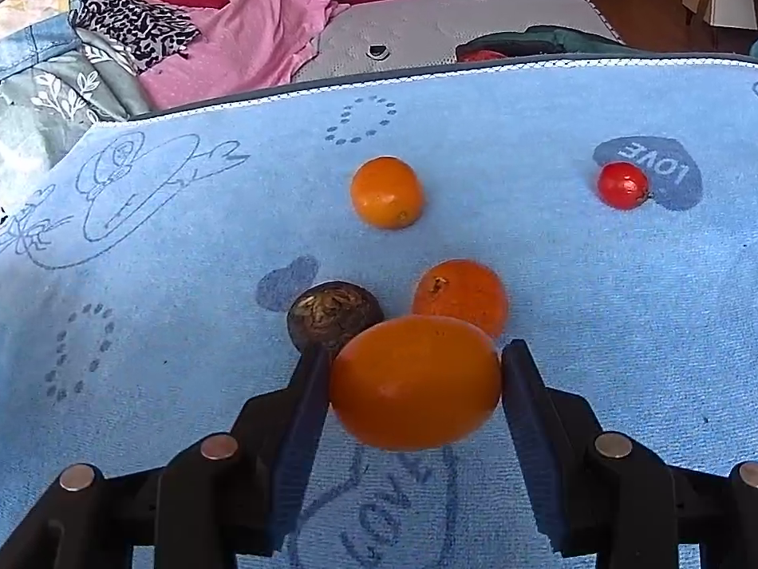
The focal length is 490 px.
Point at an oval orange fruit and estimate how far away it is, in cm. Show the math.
Position in the image: (463, 289)
Endpoints: (420, 279), (508, 307)
Span in pixels = √((508 - 420)² + (307 - 279)²) = 92 px
Actual span ≈ 3.6 cm
Depth = focal length × actual span / span in pixels = 490 × 3.6 / 92 = 19.2 cm
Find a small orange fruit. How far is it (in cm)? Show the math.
Position in the image: (388, 199)
Endpoints: (374, 159), (397, 228)
Span in pixels = √((397 - 374)² + (228 - 159)²) = 73 px
Actual span ≈ 3.8 cm
Depth = focal length × actual span / span in pixels = 490 × 3.8 / 73 = 25.5 cm
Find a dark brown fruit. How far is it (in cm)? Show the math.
Position in the image: (330, 311)
Endpoints: (293, 342), (366, 289)
Span in pixels = √((366 - 293)² + (342 - 289)²) = 90 px
Actual span ≈ 3.8 cm
Depth = focal length × actual span / span in pixels = 490 × 3.8 / 90 = 20.7 cm
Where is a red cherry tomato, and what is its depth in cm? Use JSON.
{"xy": [623, 185], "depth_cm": 23.0}
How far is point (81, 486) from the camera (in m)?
0.060
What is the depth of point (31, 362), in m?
0.218
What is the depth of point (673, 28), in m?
2.464
